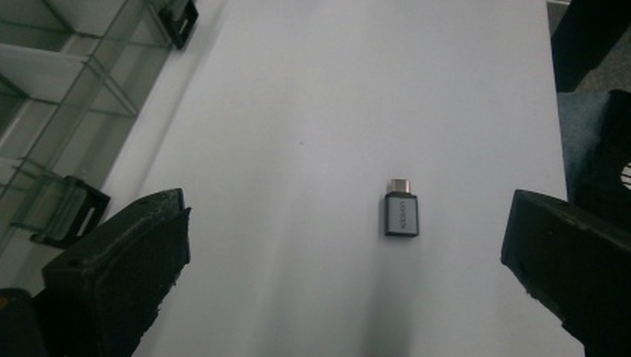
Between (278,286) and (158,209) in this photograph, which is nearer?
(158,209)

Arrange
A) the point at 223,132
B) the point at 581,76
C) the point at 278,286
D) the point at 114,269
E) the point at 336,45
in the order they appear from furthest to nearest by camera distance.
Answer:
the point at 581,76 > the point at 336,45 > the point at 223,132 > the point at 278,286 > the point at 114,269

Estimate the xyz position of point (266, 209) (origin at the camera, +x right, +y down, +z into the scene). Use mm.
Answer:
(-23, 15, 153)

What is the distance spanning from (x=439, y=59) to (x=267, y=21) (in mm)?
106

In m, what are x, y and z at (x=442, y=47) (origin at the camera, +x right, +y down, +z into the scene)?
(0.075, -0.078, 0.192)

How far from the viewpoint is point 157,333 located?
0.435 feet

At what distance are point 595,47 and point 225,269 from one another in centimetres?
48.2

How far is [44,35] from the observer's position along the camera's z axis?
0.578ft

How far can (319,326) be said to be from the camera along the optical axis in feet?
0.44

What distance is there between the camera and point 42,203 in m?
0.12

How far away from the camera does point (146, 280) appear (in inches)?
2.67

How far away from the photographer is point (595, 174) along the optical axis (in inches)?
8.79

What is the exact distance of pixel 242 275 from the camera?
0.14m

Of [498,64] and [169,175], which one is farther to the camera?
[498,64]

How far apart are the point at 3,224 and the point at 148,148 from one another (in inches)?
2.64

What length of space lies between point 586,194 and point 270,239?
21.7 cm

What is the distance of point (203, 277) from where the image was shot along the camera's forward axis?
0.14 meters

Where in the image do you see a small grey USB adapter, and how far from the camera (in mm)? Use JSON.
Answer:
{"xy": [402, 214], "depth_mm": 145}
